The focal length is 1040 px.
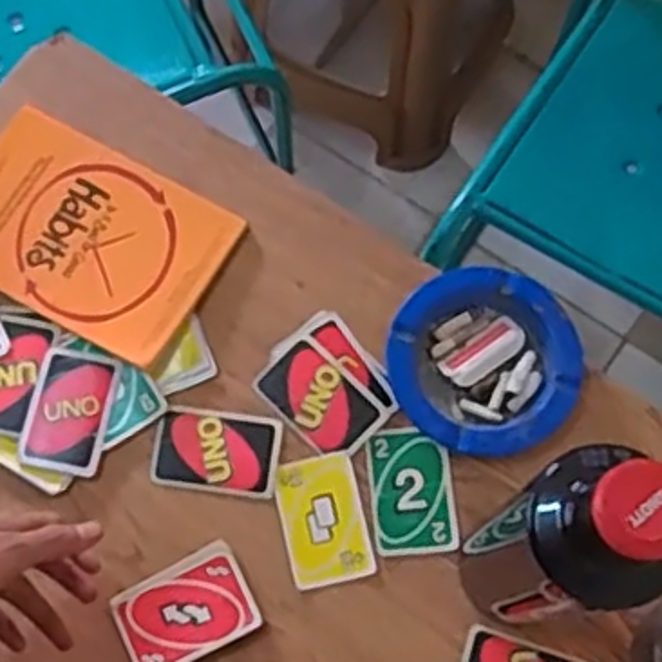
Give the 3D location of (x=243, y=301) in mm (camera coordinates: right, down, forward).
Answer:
(-62, -21, 734)

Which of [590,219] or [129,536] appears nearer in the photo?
[129,536]

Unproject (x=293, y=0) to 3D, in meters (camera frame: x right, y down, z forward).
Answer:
(-0.054, -0.476, 1.511)

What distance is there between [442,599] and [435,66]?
2.772 ft

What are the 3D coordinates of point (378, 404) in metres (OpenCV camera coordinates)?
(0.033, 0.050, 0.720)

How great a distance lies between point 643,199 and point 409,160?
48.8 cm

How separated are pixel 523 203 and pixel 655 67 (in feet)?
0.714

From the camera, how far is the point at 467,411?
2.334ft

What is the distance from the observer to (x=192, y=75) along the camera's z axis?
1.069 metres

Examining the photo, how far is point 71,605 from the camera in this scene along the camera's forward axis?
672 millimetres

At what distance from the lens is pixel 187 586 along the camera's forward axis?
2.183 ft

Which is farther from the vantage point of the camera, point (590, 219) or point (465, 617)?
point (590, 219)

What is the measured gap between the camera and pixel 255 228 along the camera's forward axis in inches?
29.55

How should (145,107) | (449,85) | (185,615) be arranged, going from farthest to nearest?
(449,85), (145,107), (185,615)

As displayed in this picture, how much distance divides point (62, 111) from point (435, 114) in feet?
2.491

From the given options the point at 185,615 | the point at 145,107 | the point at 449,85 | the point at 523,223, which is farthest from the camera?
the point at 449,85

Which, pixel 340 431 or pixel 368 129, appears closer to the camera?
pixel 340 431

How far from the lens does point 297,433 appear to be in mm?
711

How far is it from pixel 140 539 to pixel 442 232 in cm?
48.3

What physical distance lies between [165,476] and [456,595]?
20.9cm

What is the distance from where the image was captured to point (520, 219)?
1.033 m

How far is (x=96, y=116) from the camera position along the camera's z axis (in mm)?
771

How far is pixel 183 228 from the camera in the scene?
745mm
